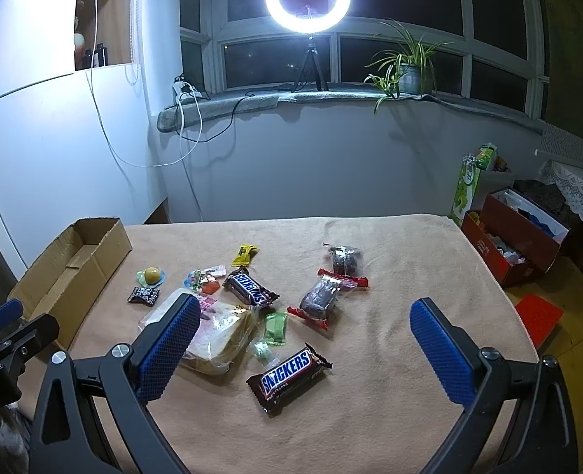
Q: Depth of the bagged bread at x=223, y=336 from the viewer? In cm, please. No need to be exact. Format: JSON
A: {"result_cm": 23}
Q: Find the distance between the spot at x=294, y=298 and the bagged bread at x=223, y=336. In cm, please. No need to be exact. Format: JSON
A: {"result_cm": 11}
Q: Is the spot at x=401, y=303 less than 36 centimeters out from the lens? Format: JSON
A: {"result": true}
